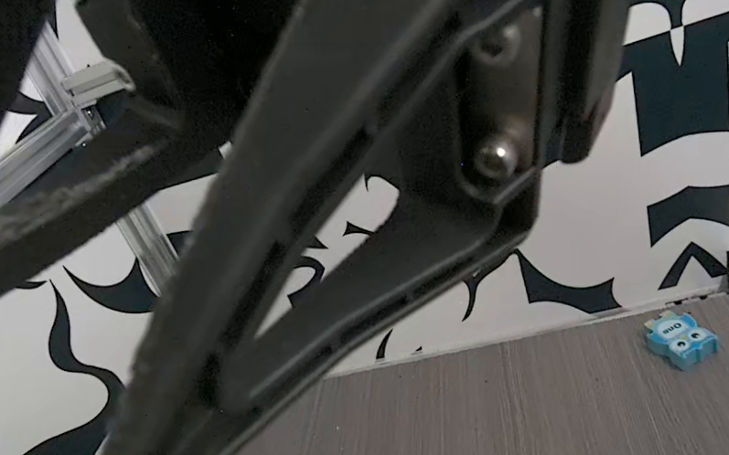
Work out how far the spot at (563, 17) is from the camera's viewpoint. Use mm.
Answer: 91 mm
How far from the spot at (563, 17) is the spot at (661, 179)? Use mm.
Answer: 729 mm
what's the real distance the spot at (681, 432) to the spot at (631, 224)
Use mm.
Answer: 265 mm
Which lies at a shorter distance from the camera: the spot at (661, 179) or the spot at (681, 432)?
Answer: the spot at (681, 432)
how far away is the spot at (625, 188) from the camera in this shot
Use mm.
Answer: 750 mm
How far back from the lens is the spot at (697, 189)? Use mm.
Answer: 740 mm
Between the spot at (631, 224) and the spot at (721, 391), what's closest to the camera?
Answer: the spot at (721, 391)
